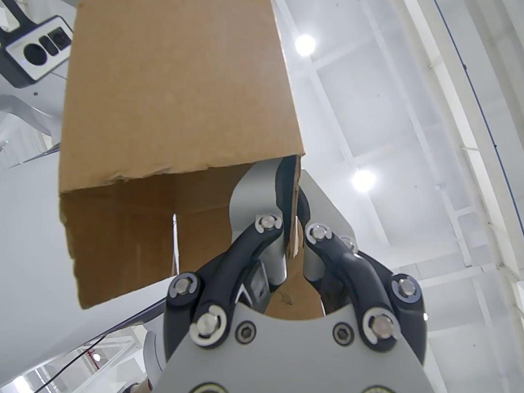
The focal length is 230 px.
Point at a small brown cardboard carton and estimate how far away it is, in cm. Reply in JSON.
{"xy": [178, 90], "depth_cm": 9.9}
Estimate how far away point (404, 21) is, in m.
4.290
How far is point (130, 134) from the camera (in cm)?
9.2
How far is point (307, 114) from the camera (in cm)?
501.4
